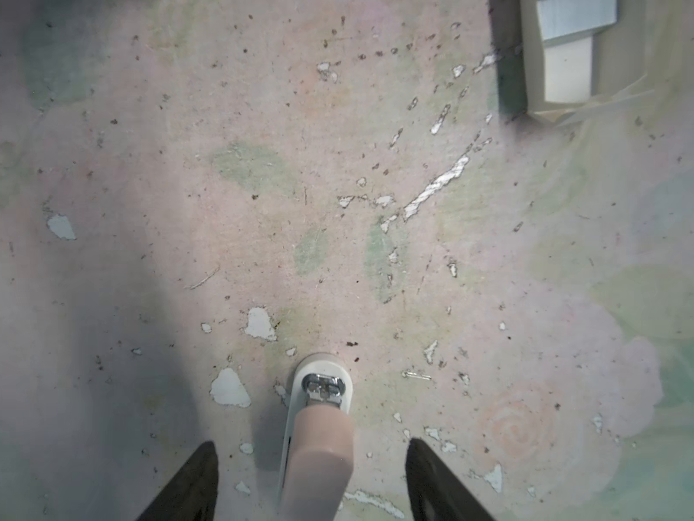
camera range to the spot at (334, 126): 12.1 centimeters
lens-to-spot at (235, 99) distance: 11.5 centimeters
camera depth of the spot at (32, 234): 11.2 centimeters
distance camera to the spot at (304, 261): 12.7 centimeters
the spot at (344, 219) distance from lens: 12.7 centimeters
